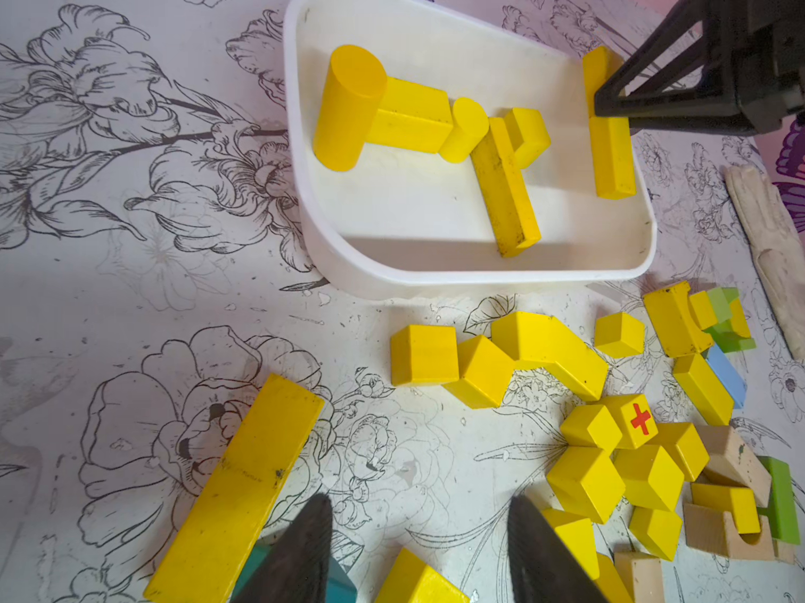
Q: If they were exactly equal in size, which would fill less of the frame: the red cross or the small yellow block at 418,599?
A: the red cross
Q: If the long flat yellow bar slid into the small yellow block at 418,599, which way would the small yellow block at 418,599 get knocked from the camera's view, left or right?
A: right
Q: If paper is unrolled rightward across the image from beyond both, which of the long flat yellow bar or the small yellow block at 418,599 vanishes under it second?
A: the small yellow block
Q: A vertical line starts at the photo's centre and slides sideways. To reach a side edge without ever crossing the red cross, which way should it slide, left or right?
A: left
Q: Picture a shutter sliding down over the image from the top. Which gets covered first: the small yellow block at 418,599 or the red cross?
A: the red cross
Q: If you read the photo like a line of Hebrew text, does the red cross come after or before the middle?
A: before
